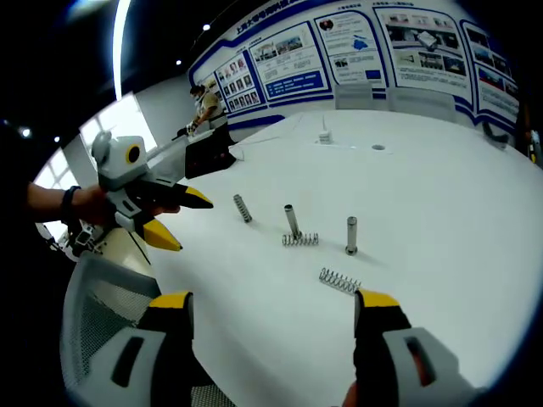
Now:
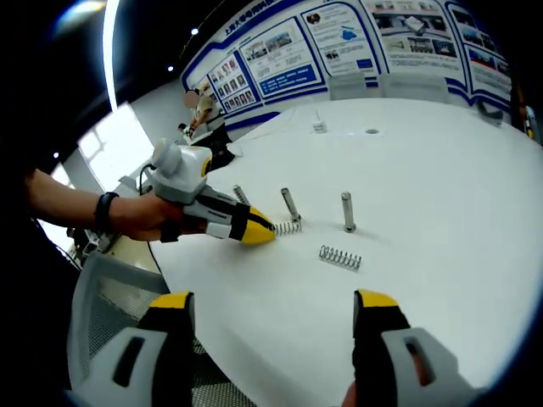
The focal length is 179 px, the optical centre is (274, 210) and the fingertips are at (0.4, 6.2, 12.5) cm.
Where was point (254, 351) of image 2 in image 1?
[248, 352]
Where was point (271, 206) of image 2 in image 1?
[271, 220]
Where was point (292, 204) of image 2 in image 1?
[294, 222]
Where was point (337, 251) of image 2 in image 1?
[337, 274]
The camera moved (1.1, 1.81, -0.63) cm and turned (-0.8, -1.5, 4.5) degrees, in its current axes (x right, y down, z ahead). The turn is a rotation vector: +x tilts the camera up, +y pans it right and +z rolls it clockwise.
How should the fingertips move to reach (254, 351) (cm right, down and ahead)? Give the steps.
In image 1: (248, 352)
Lens distortion: too large to triangulate
Depth ≈ 14.5 cm
Right of the camera ≈ -2.2 cm
Down from the camera ≈ 15.0 cm
From the fingertips = (right, down, depth) - fingertips = (-2.2, 15.0, 14.5) - (0.4, 6.2, 12.5) = (-2.6, 8.8, 2.0) cm
Is that point where the fingertips would close? no
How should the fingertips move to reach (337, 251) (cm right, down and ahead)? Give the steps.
In image 1: (337, 274)
Lens distortion: too large to triangulate
Depth ≈ 19.8 cm
Right of the camera ≈ 7.4 cm
Down from the camera ≈ 4.9 cm
From the fingertips = (right, down, depth) - fingertips = (7.4, 4.9, 19.8) - (0.4, 6.2, 12.5) = (7.0, -1.3, 7.3) cm
Is that point where the fingertips would close? no
